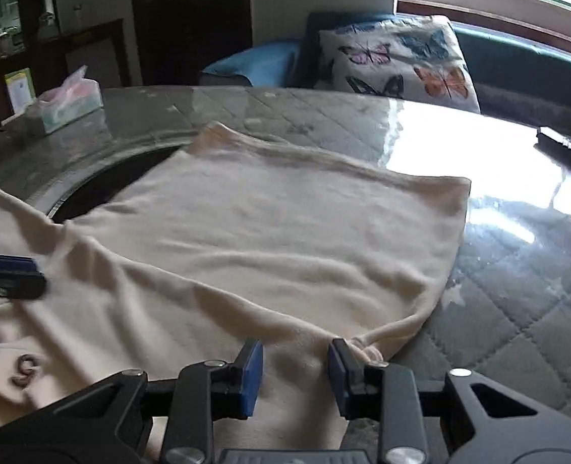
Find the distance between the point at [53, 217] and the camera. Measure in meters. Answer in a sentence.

The point at [53, 217] lies at roughly 0.316 meters from the camera.

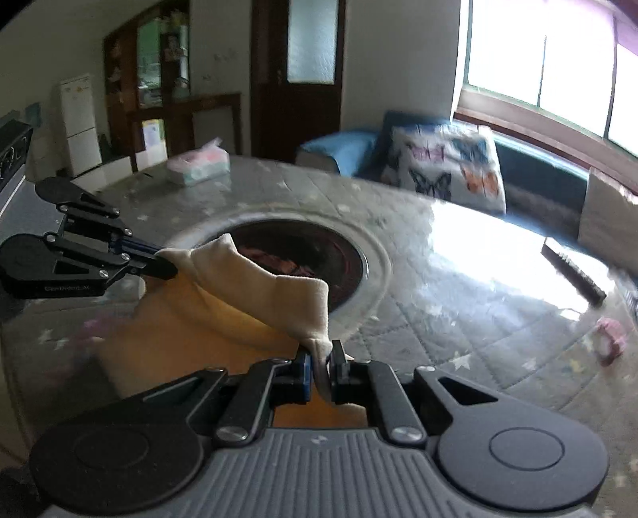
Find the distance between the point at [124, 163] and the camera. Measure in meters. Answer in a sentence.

The point at [124, 163] lies at roughly 3.194 meters from the camera.

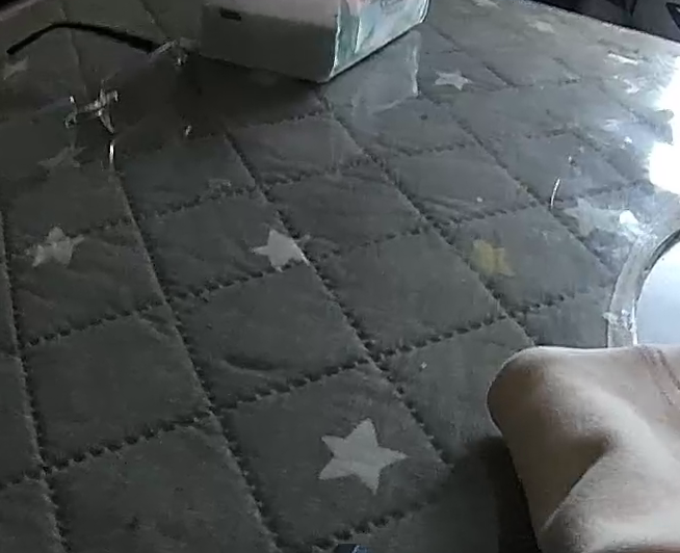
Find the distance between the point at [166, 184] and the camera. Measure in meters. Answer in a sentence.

The point at [166, 184] lies at roughly 0.323 meters from the camera.

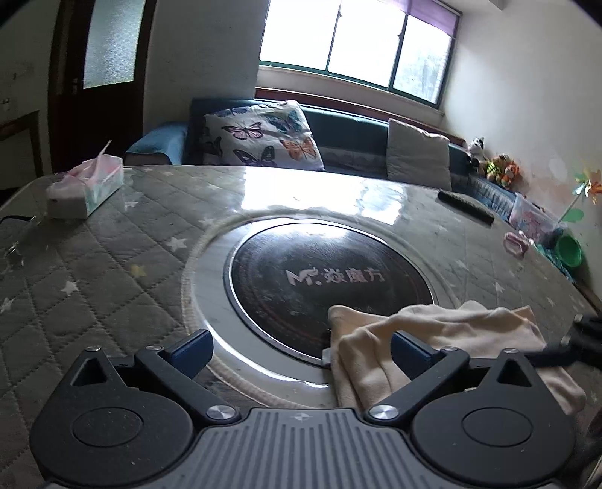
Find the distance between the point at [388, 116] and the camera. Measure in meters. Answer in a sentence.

The point at [388, 116] lies at roughly 2.249 meters from the camera.

